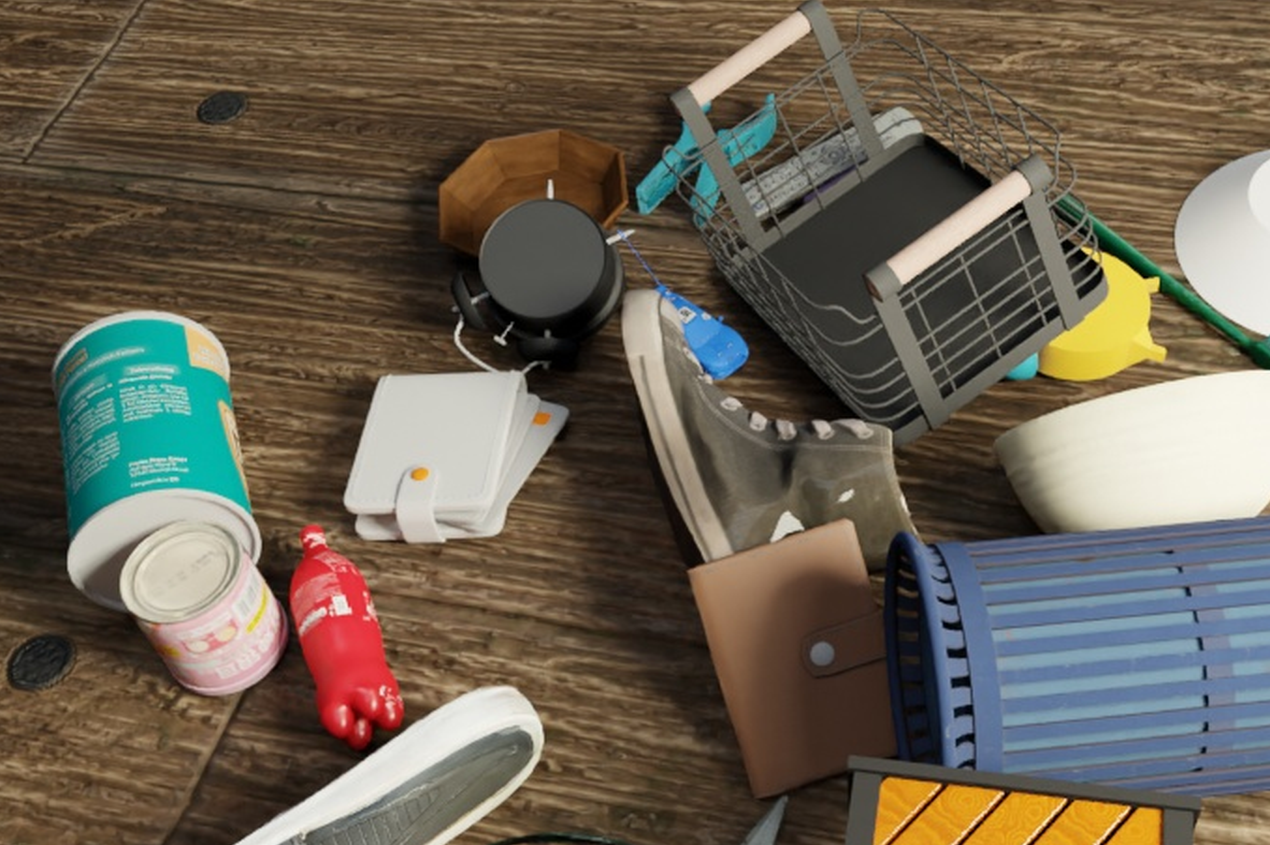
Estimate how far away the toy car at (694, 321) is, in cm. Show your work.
Edges: (630, 229), (735, 373)
Physical span across the line of sight: about 10.8 cm
Span in the image = sqrt((735 - 630)^2 + (373 - 229)^2) = 178 px
Focal length: about 1720 px
Distance = focal length * physical span / span in the image = 1720 * 10.8 / 178 = 104.4 cm
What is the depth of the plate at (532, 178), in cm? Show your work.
Edges: (438, 207), (625, 166)
Physical span across the line of sight: about 12.6 cm
Span in the image = sqrt((625 - 438)^2 + (207 - 166)^2) = 191 px
Distance = focal length * physical span / span in the image = 1720 * 12.6 / 191 = 113.5 cm
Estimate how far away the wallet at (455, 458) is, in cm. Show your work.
Edges: (364, 424), (566, 422)
Physical span across the line of sight: about 11.7 cm
Span in the image = sqrt((566 - 364)^2 + (424 - 422)^2) = 202 px
Distance = focal length * physical span / span in the image = 1720 * 11.7 / 202 = 99.6 cm
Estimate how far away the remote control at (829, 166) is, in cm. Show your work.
Edges: (750, 204), (911, 112)
Physical span across the line of sight: about 12.3 cm
Span in the image = sqrt((911 - 750)^2 + (204 - 112)^2) = 185 px
Distance = focal length * physical span / span in the image = 1720 * 12.3 / 185 = 114.4 cm
